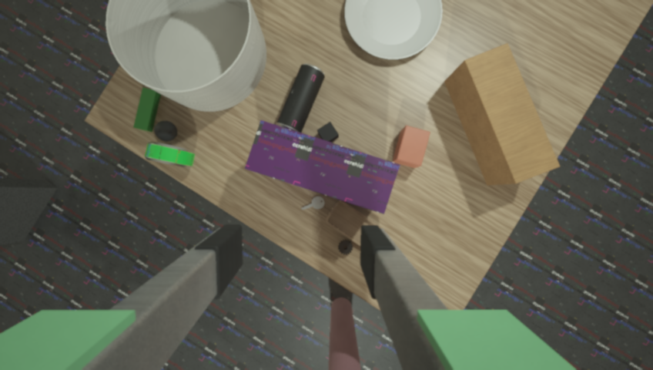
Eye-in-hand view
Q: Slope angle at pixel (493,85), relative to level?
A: 0°
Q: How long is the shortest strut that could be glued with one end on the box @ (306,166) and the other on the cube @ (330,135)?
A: 1.3 cm
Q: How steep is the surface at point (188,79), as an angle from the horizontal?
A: 0°
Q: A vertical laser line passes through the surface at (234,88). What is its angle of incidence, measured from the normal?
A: 88°
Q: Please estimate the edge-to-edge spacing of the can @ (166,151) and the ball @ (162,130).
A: 0.8 cm
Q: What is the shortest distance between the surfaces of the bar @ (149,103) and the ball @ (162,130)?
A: 2.0 cm
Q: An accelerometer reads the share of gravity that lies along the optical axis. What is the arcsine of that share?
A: 88°
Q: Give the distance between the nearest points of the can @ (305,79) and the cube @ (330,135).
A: 2.7 cm
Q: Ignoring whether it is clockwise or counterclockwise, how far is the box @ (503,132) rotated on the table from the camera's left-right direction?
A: 69°
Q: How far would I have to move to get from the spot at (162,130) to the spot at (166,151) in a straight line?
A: 7.0 cm
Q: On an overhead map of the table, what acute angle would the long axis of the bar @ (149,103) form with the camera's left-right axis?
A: 78°
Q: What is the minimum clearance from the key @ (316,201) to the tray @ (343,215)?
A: 1.8 cm
